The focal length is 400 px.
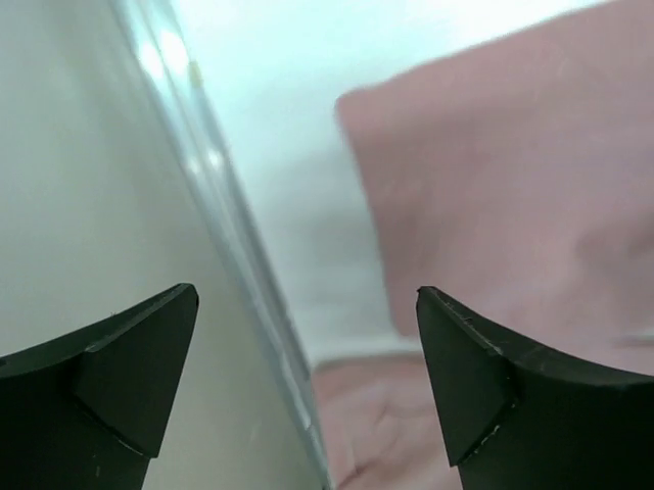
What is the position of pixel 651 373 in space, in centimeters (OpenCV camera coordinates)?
(22.8, 8.5, 27.3)

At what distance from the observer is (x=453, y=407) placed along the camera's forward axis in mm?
110

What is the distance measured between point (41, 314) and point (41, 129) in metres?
0.109

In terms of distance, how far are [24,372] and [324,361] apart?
28.7cm

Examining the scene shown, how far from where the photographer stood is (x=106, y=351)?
90 mm

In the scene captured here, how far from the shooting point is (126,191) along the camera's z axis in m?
0.280

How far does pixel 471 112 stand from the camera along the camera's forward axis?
234 millimetres

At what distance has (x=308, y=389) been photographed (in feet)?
1.272

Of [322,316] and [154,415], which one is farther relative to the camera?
[322,316]

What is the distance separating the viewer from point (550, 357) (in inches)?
3.13

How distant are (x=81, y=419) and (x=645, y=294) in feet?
1.012

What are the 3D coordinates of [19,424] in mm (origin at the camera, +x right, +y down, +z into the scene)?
(-49, 29, 65)

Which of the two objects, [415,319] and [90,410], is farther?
[415,319]

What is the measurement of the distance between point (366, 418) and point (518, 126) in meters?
0.264

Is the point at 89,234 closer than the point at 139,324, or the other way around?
the point at 139,324

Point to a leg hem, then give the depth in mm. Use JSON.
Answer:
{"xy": [492, 153], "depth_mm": 241}

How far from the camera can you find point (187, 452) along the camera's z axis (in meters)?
0.292

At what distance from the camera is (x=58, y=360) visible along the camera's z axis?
78 millimetres
